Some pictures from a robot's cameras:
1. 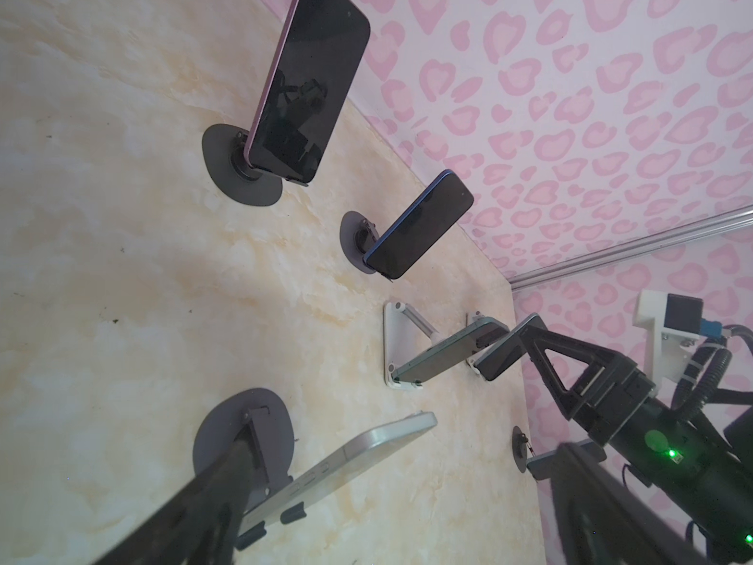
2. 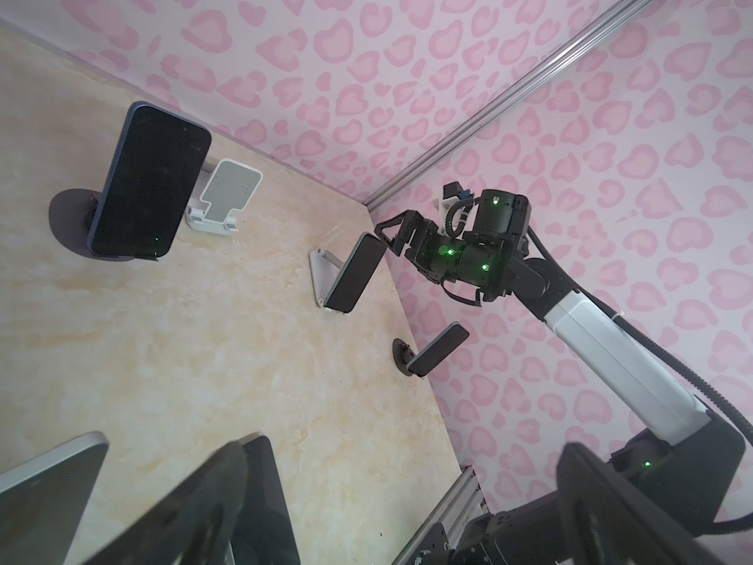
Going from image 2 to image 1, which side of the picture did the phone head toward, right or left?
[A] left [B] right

B

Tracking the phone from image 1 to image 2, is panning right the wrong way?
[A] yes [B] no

A

